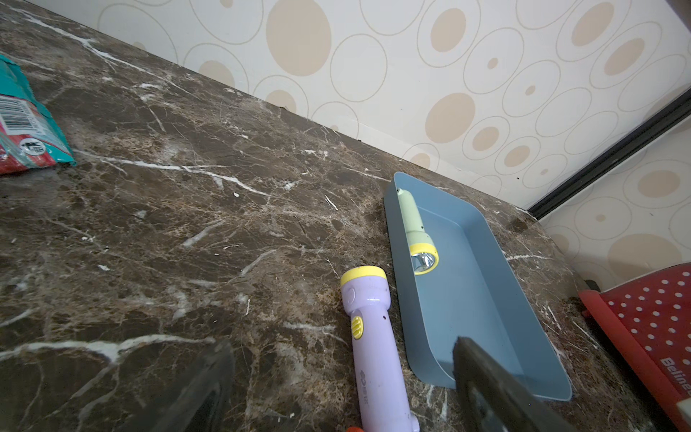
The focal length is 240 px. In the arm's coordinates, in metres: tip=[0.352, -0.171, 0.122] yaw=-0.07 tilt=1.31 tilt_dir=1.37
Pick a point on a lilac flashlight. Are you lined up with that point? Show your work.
Lilac flashlight: pixel (385, 408)
Going straight down, the gripper lands at: (268, 410)
Error right in the picture ≈ 0.073 m
Error up in the picture ≈ 0.001 m
Picture right, in the arm's axes = (cos(yaw), sin(yaw)) = (cos(-0.07), sin(-0.07)) = (0.998, -0.070)
Picture up, in the arm's axes = (-sin(yaw), cos(yaw)) = (0.070, 0.998)
Move = error right · picture right + error up · picture up = 0.073 · (0.998, -0.070) + 0.001 · (0.070, 0.998) = (0.073, -0.004) m
New position = tip + move = (0.352, -0.171) + (0.073, -0.004) = (0.425, -0.175) m
Length of the move = √(0.073² + (-0.004)²) = 0.073 m
Lined up (within 0.02 m)? 0.073 ≥ 0.02, so no
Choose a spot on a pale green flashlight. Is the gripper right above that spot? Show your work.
Pale green flashlight: pixel (423, 251)
Going straight down, the gripper lands at: (268, 410)
Error right in the picture ≈ 0.137 m
Error up in the picture ≈ 0.143 m
Picture right, in the arm's axes = (cos(yaw), sin(yaw)) = (cos(-0.07), sin(-0.07)) = (0.998, -0.070)
Picture up, in the arm's axes = (-sin(yaw), cos(yaw)) = (0.070, 0.998)
Move = error right · picture right + error up · picture up = 0.137 · (0.998, -0.070) + 0.143 · (0.070, 0.998) = (0.147, 0.133) m
New position = tip + move = (0.352, -0.171) + (0.147, 0.133) = (0.499, -0.038) m
Length of the move = √(0.147² + 0.133²) = 0.198 m
Lined up (within 0.02 m)? 0.198 ≥ 0.02, so no
